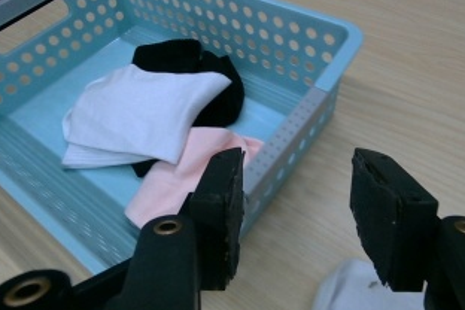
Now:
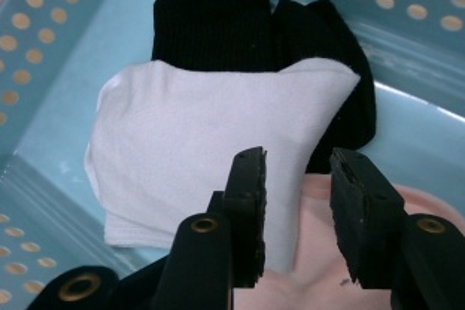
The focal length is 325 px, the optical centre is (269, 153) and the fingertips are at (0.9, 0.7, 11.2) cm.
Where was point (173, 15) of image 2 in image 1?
[145, 52]
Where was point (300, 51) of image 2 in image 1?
[206, 70]
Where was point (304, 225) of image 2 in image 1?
[188, 144]
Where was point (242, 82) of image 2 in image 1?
[172, 74]
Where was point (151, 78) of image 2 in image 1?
[125, 71]
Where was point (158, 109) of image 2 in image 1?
[125, 83]
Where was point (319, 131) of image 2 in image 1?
[206, 101]
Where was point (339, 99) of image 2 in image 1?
[218, 88]
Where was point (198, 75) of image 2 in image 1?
[151, 73]
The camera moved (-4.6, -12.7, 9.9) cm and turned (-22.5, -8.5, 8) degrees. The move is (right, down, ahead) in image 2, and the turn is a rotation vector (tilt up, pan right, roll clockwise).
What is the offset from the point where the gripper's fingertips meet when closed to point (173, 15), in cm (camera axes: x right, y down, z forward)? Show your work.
Match in image 1: (145, 52)
Lens distortion: small
With the camera's turn undone = (145, 52) rotated by (22.5, 8.5, -8) degrees = (153, -86)
Parallax in y = -86 - 15 = -101 px
Pixels from centre = -86 - 153 = -239 px
Depth = (focal length * move down - pixels from centre * move ahead) / parallax = (325 * (-12.7) - (-239) * 9.9) / (-101) = (-4127.5 - (-2366.1)) / (-101) = -1761.4 / (-101) = 17.4 cm
Right of the camera = (x - centre x) * depth / focal length = (173 - 269) * 17.4 / 325 = -5.1 cm
Down from the camera = (y - centre y) * depth / focal length = (15 - 153) * 17.4 / 325 = -7.4 cm
From the fingertips = (right, down, depth) - fingertips = (-5.1, -7.4, 17.4) - (0.9, 0.7, 11.2) = (-6.0, -8.1, 6.2) cm
Is that point where the fingertips would close? no
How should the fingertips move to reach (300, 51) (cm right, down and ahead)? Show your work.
Match in image 1: (206, 70)
Lens distortion: small
With the camera's turn undone = (206, 70) rotated by (22.5, 8.5, -8) degrees = (225, -77)
Parallax in y = -77 - 51 = -128 px
Pixels from centre = -77 - 153 = -230 px
Depth = (focal length * move down - pixels from centre * move ahead) / parallax = (325 * (-12.7) - (-230) * 9.9) / (-128) = (-4127.5 - (-2277)) / (-128) = -1850.5 / (-128) = 14.5 cm
Right of the camera = (x - centre x) * depth / focal length = (300 - 269) * 14.5 / 325 = 1.4 cm
Down from the camera = (y - centre y) * depth / focal length = (51 - 153) * 14.5 / 325 = -4.6 cm
From the fingertips = (right, down, depth) - fingertips = (1.4, -4.6, 14.5) - (0.9, 0.7, 11.2) = (0.5, -5.3, 3.3) cm
Is that point where the fingertips would close? no
